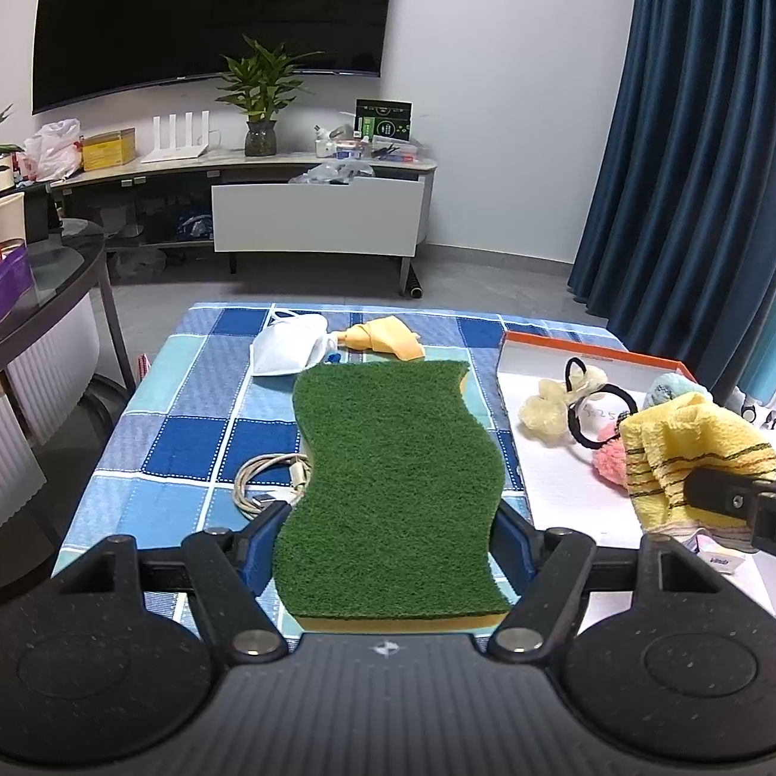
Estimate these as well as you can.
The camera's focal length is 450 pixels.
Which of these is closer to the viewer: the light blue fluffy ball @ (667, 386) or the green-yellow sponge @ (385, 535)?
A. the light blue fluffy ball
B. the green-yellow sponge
B
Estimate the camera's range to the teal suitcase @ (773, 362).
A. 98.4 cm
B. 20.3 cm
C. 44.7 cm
A
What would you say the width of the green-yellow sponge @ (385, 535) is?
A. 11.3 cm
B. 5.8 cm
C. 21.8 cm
B
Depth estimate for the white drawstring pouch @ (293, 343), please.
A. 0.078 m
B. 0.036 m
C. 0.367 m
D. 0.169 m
C
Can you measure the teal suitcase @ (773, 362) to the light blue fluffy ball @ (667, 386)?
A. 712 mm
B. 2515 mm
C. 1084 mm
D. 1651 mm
C
